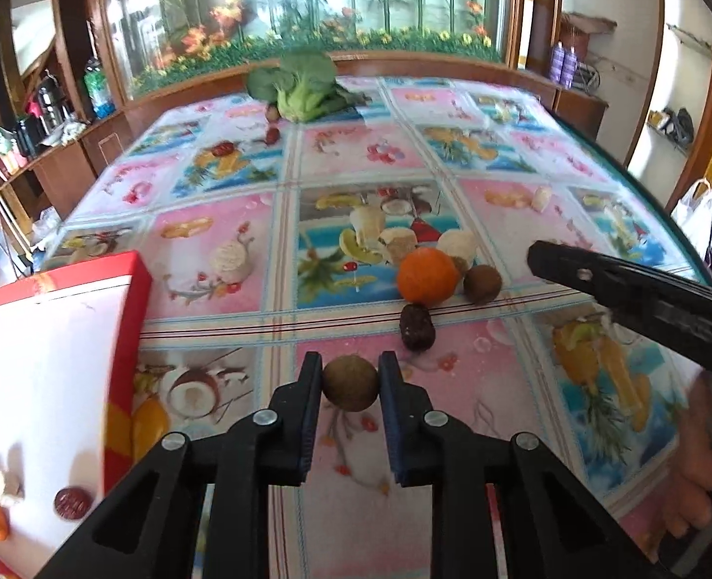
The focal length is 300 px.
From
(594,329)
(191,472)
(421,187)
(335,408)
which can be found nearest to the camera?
(191,472)

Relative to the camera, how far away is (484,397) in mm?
140

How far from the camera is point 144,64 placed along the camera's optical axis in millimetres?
792

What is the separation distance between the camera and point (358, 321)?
172mm

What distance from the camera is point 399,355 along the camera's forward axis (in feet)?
0.518

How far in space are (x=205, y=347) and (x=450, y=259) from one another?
0.150 metres

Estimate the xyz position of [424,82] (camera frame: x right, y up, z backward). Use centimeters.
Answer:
(13.0, 38.7, -46.1)

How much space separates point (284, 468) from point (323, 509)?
0.067 m

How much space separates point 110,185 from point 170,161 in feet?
0.312

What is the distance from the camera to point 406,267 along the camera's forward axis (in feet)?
0.535

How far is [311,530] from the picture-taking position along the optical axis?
10.1cm

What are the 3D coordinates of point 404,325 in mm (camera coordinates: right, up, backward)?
(25, -19, -156)

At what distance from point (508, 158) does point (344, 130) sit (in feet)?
0.670

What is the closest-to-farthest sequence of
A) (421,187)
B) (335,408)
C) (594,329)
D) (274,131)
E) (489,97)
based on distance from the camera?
(335,408) < (594,329) < (421,187) < (274,131) < (489,97)

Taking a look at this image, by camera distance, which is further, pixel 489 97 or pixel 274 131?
pixel 489 97

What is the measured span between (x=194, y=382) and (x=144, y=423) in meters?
0.042

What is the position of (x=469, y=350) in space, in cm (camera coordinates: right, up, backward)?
(6.3, -3.4, -15.8)

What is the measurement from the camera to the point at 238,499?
50mm

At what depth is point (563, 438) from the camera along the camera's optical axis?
0.120 metres

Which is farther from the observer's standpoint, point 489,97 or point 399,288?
point 489,97

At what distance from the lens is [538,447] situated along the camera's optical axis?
0.208ft

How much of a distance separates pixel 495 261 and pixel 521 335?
6.1 centimetres

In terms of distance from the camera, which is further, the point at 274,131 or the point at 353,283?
the point at 274,131
